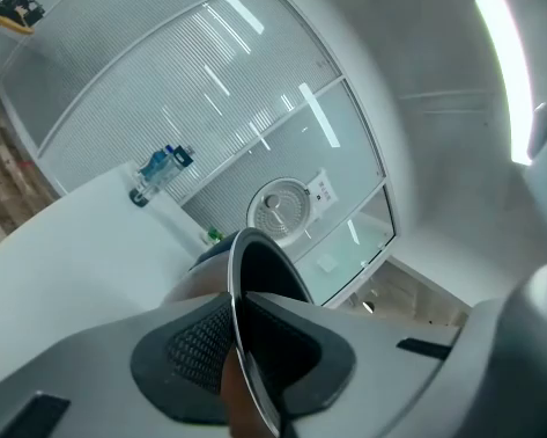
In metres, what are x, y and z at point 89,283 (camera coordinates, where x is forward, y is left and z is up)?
(0.175, 0.281, -0.111)

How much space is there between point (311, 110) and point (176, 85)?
3.329 feet

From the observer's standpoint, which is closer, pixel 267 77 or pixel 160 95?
pixel 160 95

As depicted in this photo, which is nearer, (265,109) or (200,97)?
(200,97)

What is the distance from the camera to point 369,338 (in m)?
0.060

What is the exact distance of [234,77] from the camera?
0.959 metres

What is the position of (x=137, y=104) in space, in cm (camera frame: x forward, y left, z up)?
(77.5, 85.1, 74.6)

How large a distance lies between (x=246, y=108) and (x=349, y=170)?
1065 millimetres

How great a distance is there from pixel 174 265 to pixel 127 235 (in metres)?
0.163

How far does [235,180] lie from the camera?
3.987ft

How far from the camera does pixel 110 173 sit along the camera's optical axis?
1.323 feet

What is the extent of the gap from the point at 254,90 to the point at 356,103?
37.66 inches

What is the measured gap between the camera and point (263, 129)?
115.9 cm

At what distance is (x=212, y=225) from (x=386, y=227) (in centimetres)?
219.5

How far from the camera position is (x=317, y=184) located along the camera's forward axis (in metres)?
1.477

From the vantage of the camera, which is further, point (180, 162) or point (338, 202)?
point (338, 202)

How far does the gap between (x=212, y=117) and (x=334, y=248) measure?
5.950 feet

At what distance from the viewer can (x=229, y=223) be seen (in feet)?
4.307

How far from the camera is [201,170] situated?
3.600ft

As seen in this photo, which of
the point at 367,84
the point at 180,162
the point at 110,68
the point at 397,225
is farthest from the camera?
the point at 397,225

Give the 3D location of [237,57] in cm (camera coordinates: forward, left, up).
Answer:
(91.6, 19.4, 111.7)

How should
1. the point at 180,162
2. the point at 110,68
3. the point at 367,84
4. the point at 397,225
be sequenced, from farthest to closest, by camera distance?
the point at 397,225
the point at 367,84
the point at 110,68
the point at 180,162

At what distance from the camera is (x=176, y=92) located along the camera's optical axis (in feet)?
2.797
